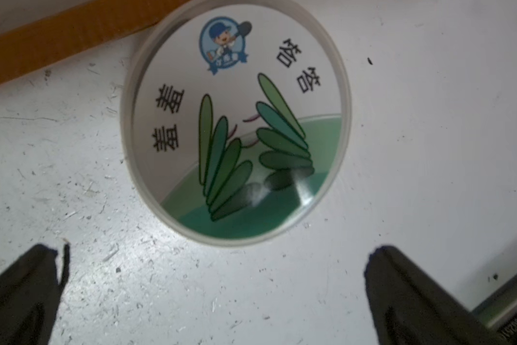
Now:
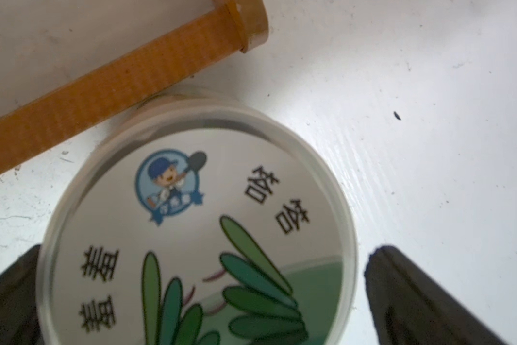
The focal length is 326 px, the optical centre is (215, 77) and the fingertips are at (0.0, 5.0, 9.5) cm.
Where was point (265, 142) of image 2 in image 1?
[293, 21]
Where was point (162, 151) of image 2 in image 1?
[220, 18]
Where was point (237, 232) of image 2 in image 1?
[269, 87]
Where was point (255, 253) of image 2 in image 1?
[281, 104]
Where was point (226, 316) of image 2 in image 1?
[258, 149]
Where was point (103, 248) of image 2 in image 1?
[173, 87]
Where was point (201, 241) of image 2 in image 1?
[244, 90]
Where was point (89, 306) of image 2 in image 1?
[160, 131]
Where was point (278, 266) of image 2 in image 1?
[297, 116]
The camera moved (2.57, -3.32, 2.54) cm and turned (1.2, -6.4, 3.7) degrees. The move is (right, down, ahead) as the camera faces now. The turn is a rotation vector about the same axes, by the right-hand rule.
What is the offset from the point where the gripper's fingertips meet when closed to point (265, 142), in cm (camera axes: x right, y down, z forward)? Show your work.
In image 1: (293, 21)
Lens distortion: small
Without the rotation = (293, 21) rotated by (-1.2, 6.4, -3.7) degrees = (329, 20)
Disparity in y = 20 - 142 = -122 px
Pixels from centre = 20 - 77 = -57 px
Depth = (focal length * move down - pixels from centre * move ahead) / disparity = (326 * (-3.32) - (-57) * 2.54) / (-122) = (-1082.32 - (-144.78)) / (-122) = -937.54 / (-122) = 7.7 cm
Right of the camera = (x - centre x) * depth / focal length = (265 - 215) * 7.7 / 326 = 1.2 cm
Down from the camera = (y - centre y) * depth / focal length = (142 - 77) * 7.7 / 326 = 1.5 cm
Offset = (right, down, depth) - fingertips = (1.2, 1.5, 7.7) - (0.0, 5.0, 9.5) = (1.2, -3.5, -1.8) cm
If I closed now, would that point be between the fingertips? no
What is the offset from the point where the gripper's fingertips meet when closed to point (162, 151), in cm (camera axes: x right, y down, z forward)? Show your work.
In image 1: (220, 18)
Lens distortion: small
Without the rotation = (220, 18) rotated by (-1.2, 6.4, -3.7) degrees = (253, 23)
Disparity in y = 23 - 151 = -128 px
Pixels from centre = 23 - 77 = -54 px
Depth = (focal length * move down - pixels from centre * move ahead) / disparity = (326 * (-3.32) - (-54) * 2.54) / (-128) = (-1082.32 - (-137.16)) / (-128) = -945.16 / (-128) = 7.4 cm
Right of the camera = (x - centre x) * depth / focal length = (162 - 215) * 7.4 / 326 = -1.2 cm
Down from the camera = (y - centre y) * depth / focal length = (151 - 77) * 7.4 / 326 = 1.7 cm
Offset = (right, down, depth) - fingertips = (-1.2, 1.7, 7.4) - (0.0, 5.0, 9.5) = (-1.2, -3.3, -2.1) cm
If I closed now, would that point be between the fingertips? no
